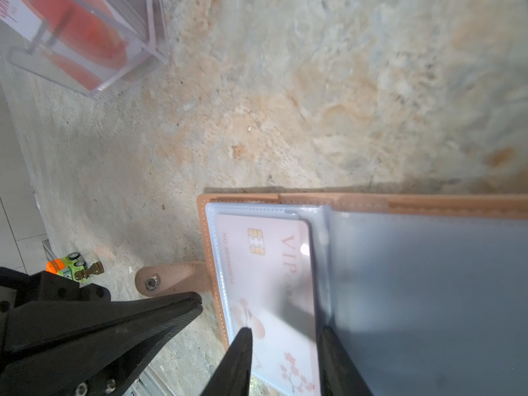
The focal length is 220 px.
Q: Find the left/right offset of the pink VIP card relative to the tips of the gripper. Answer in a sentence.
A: I'd say 1 cm left.
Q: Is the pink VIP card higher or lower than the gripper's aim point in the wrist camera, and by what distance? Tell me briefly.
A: Looks like 2 cm up.
